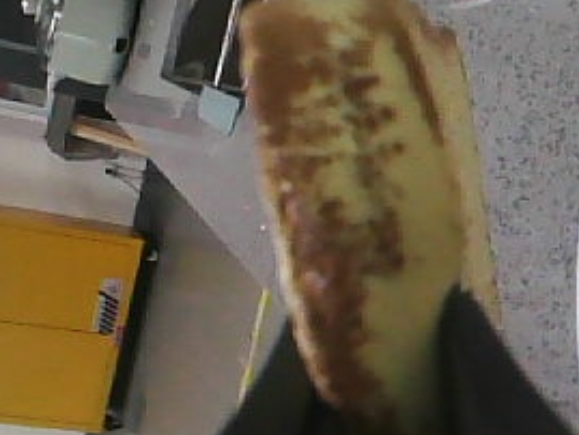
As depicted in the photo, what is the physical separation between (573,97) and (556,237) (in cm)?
5.6

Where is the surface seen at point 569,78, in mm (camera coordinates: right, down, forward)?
(113, -56, 420)

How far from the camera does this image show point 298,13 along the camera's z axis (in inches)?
4.03

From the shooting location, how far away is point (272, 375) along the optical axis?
0.099 m

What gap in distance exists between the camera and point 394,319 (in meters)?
0.097

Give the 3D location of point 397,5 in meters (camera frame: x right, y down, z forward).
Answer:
(0.011, -0.022, 0.106)

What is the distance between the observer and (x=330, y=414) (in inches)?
3.69

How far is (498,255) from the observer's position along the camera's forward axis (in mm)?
450

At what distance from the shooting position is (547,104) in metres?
0.431

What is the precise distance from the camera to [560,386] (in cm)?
39.2

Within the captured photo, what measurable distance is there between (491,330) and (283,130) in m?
0.030

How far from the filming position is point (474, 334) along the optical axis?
10.2 centimetres

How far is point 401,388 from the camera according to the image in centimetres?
9.7

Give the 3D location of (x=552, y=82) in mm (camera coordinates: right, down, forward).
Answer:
(109, -56, 432)
